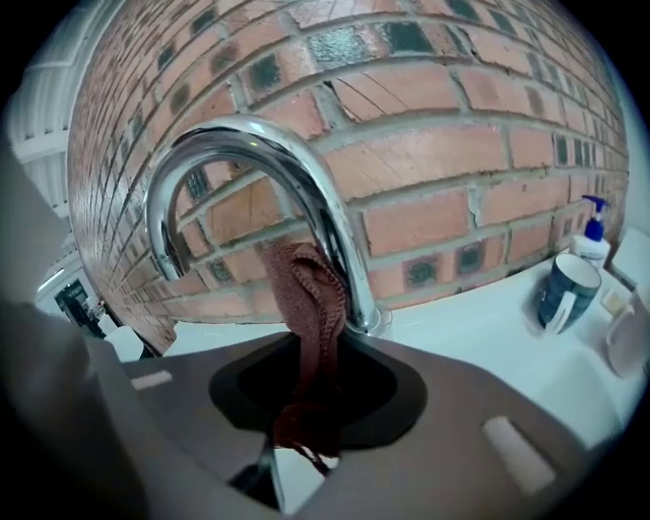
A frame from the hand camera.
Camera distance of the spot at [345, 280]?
9.7 centimetres.
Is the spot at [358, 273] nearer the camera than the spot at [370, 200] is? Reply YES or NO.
YES.
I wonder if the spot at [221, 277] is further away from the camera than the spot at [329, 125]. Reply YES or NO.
YES.
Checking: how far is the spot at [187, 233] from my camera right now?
18.0 centimetres.
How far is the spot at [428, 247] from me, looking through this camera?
14.6 centimetres.
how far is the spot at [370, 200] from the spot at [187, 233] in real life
24.8 centimetres.
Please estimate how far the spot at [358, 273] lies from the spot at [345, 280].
0.9 centimetres.
